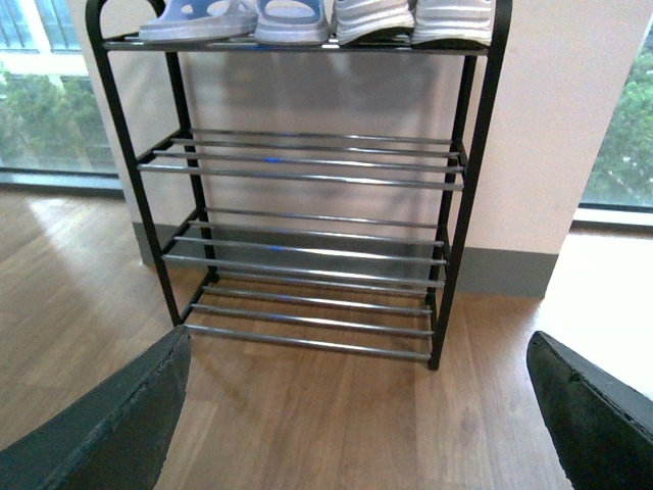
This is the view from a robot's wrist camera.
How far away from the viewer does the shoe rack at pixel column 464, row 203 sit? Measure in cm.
54.3
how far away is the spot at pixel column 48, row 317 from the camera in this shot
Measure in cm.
86.9
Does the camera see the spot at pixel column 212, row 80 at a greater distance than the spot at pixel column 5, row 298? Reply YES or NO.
NO
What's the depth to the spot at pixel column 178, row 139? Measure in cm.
73.4
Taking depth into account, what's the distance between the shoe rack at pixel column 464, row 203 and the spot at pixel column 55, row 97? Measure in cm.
130.1
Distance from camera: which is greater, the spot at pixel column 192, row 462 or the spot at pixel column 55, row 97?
spot at pixel column 55, row 97
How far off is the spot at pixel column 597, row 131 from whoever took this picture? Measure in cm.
65.9
